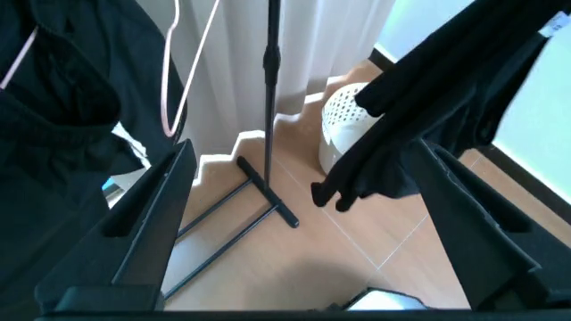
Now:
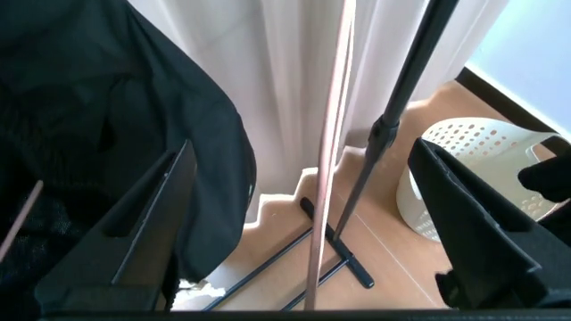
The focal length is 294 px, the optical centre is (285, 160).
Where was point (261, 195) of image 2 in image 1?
[202, 156]
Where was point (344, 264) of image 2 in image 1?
[274, 209]
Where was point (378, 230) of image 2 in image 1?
[303, 181]
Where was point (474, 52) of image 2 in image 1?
[379, 35]
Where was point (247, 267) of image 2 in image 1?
[189, 218]
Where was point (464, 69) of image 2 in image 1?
[374, 50]
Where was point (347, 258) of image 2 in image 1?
[276, 203]
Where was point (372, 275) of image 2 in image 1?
[297, 216]
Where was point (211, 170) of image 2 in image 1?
[146, 85]
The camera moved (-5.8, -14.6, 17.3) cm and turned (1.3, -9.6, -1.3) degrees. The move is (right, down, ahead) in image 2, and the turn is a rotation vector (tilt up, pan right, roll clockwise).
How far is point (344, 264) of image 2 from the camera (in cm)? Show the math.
Match in image 1: (274, 209)
Lens distortion: small
Without the rotation = (274, 209) rotated by (-1.3, 9.6, 1.3) degrees = (322, 217)
Disparity in y = 217 - 264 = -47 px
Pixels from centre = 217 - 160 = 57 px
Depth = (focal length · move down - pixels from centre · move ahead) / disparity = (294 · (-14.6) - 57 · 17.3) / (-47) = (-4292.4 - 986.1) / (-47) = -5278.5 / (-47) = 112.3 cm
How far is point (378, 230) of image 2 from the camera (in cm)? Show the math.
Match in image 1: (303, 181)
Lens distortion: small
Without the rotation = (303, 181) rotated by (-1.3, 9.6, 1.3) degrees = (353, 189)
Disparity in y = 189 - 230 = -41 px
Pixels from centre = 189 - 160 = 29 px
Depth = (focal length · move down - pixels from centre · move ahead) / disparity = (294 · (-14.6) - 29 · 17.3) / (-41) = (-4292.4 - 501.7) / (-41) = -4794.1 / (-41) = 116.9 cm
